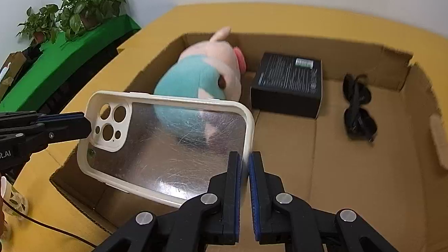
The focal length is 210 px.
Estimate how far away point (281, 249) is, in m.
0.173
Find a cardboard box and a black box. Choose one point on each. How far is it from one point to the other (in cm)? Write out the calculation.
Cardboard box: pixel (396, 181), depth ≈ 20.0 cm
Black box: pixel (287, 84), depth ≈ 29.0 cm
Difference in the image plane ≈ 18.7 cm
Depth difference = 29.0 − 20.0 = 9.0 cm
Total distance = √(difference in the image plane² + depth difference²) = √(18.7² + 9.0²) = 20.8 cm
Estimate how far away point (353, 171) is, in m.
0.225
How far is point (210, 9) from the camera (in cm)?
74.3
